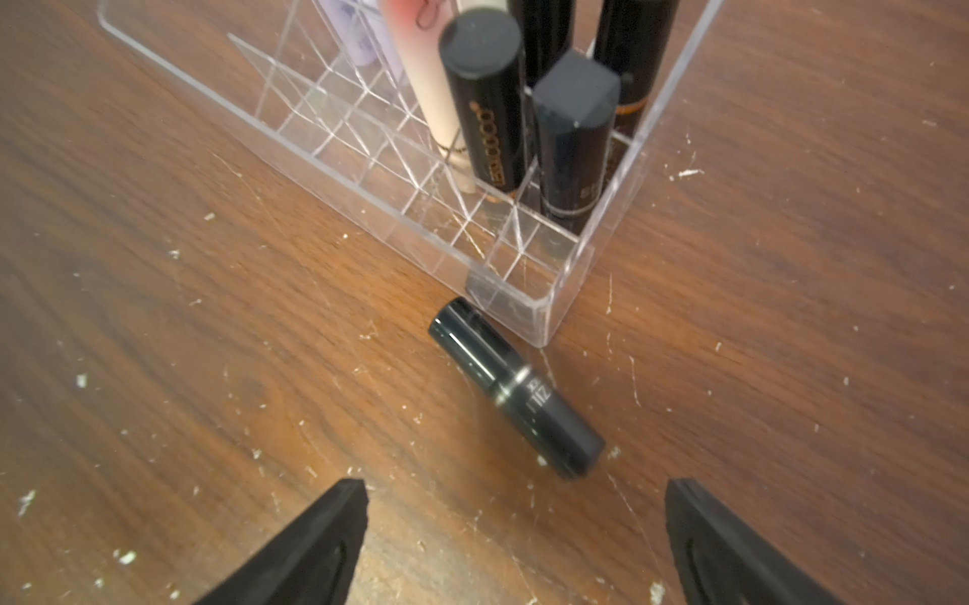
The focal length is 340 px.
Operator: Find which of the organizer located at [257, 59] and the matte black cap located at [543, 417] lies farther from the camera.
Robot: The organizer
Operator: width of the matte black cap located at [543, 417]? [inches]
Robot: Roughly 0.8 inches
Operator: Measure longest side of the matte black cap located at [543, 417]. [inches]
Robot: Roughly 3.1 inches
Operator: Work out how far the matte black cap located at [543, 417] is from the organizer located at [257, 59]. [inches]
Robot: Roughly 10.2 inches
